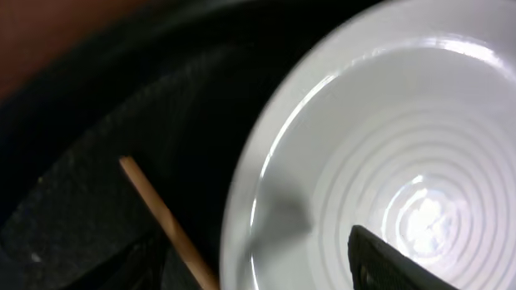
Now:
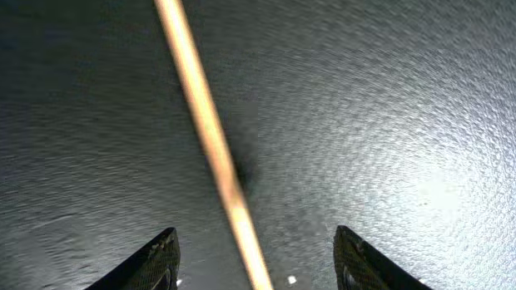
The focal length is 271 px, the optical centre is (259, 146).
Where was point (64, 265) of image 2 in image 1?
out of view
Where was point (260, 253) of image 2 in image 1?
out of view
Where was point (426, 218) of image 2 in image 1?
out of view
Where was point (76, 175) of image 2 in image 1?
out of view
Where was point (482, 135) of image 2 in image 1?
out of view
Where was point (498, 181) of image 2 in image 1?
out of view
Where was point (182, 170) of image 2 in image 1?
out of view
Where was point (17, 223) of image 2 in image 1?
out of view
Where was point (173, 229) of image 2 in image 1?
on the gripper
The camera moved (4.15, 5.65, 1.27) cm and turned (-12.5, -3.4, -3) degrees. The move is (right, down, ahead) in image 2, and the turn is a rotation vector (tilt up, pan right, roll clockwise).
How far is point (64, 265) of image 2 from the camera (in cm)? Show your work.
Same point in image 1: out of view, so can't triangulate
Depth ≈ 12.4 cm
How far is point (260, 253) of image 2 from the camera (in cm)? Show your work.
Same point in image 1: out of view, so can't triangulate
Depth ≈ 13.5 cm
